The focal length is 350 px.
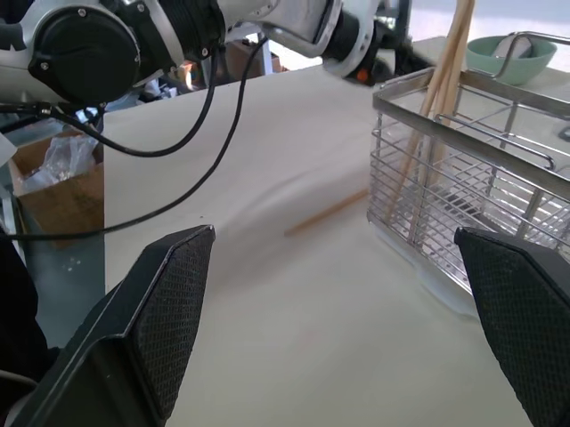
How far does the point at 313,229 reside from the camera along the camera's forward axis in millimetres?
362

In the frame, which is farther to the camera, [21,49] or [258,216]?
[258,216]

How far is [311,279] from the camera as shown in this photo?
0.31 meters

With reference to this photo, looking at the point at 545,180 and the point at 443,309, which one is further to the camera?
the point at 443,309

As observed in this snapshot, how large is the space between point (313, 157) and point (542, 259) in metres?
0.41

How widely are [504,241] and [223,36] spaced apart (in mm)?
268

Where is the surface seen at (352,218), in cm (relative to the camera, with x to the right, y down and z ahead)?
(7.6, 0.5, 36.9)

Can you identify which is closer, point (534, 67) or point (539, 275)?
point (539, 275)

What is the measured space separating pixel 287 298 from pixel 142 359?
0.25 meters

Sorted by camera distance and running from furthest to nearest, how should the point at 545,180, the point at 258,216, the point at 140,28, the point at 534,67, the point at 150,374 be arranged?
the point at 534,67 > the point at 258,216 > the point at 140,28 > the point at 545,180 > the point at 150,374

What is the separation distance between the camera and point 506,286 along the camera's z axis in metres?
0.08

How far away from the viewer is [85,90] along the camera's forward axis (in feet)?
0.77

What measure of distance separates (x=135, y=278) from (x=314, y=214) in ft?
1.04

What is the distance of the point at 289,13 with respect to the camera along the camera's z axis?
29.6cm

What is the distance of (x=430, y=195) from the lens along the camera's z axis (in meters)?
0.29

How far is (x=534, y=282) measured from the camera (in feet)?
0.23

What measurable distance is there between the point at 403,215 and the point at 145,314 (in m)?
0.28

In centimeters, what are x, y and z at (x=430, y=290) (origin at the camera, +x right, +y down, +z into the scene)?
(12.5, 6.4, 29.0)

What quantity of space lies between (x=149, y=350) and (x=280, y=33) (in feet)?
1.01

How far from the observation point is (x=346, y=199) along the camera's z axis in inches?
15.44

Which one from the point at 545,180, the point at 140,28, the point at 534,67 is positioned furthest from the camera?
the point at 534,67

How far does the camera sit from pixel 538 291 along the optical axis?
6.8 cm

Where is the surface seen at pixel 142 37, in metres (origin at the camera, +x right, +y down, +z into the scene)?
(-0.099, -0.127, 0.251)
